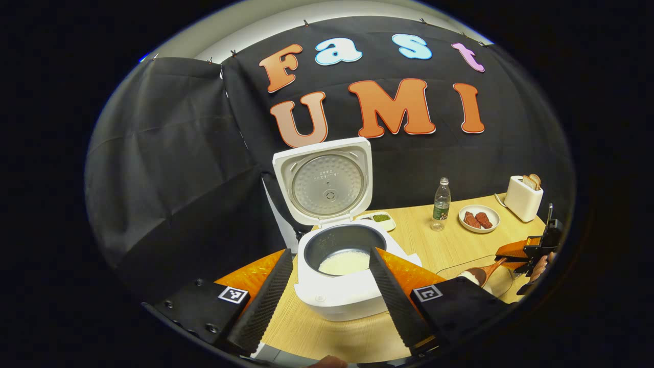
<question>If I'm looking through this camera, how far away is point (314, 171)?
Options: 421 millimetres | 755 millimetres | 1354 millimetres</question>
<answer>421 millimetres</answer>
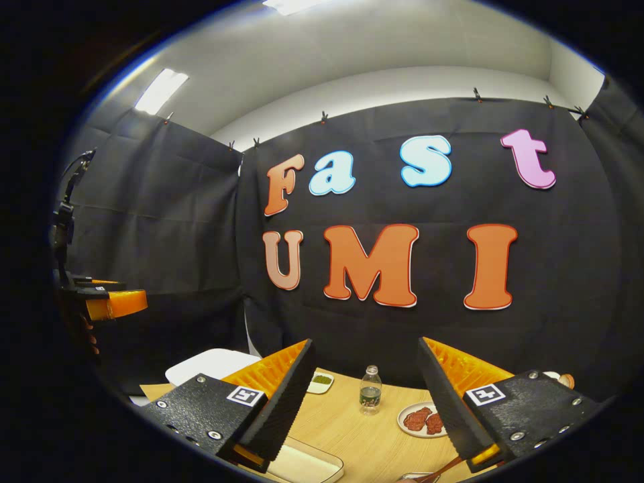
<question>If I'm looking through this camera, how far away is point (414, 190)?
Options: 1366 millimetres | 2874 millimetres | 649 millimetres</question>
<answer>649 millimetres</answer>
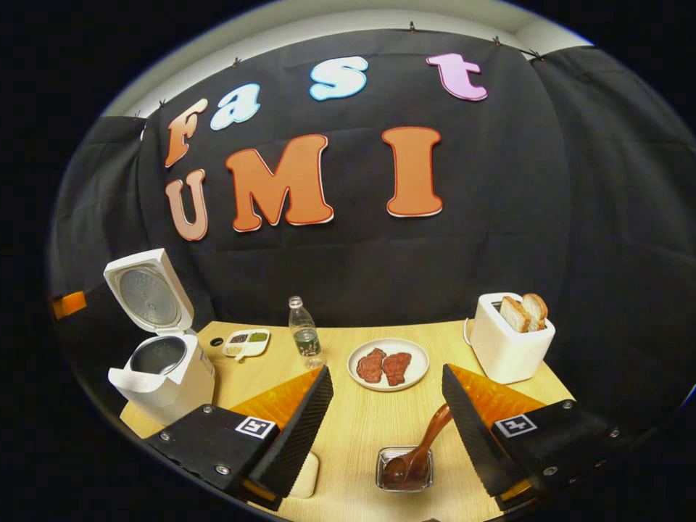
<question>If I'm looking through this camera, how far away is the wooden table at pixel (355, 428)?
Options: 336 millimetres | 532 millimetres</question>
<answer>336 millimetres</answer>
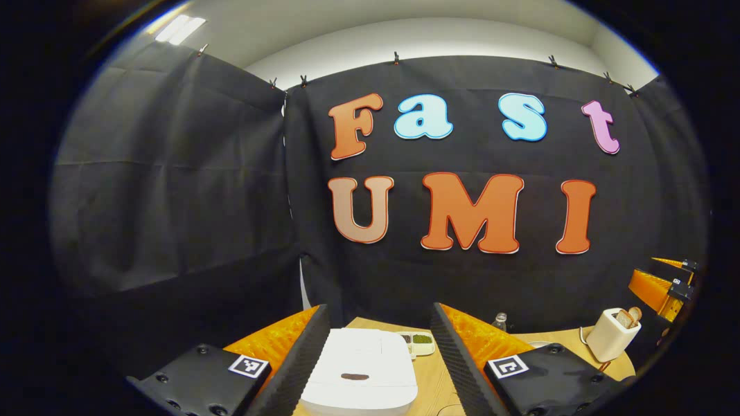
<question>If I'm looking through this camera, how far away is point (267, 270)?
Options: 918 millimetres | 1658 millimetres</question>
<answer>918 millimetres</answer>
